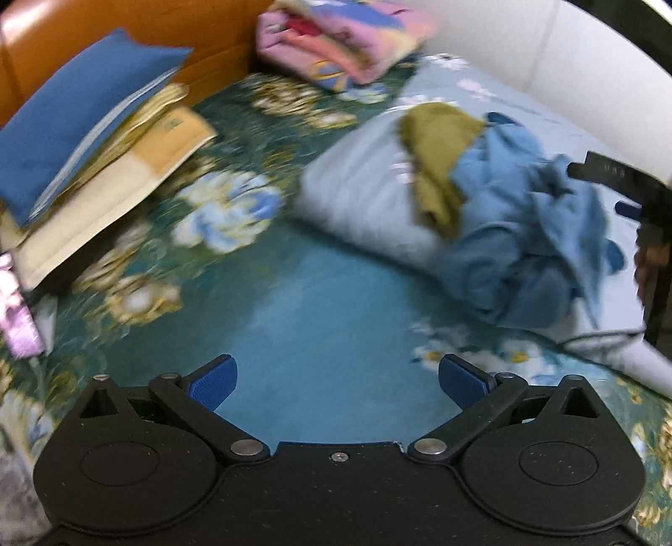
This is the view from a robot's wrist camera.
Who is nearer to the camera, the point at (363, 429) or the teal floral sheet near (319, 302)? the point at (363, 429)
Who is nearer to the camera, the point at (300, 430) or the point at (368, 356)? the point at (300, 430)
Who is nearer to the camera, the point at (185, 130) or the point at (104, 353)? the point at (104, 353)
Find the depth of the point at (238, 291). 0.428 m
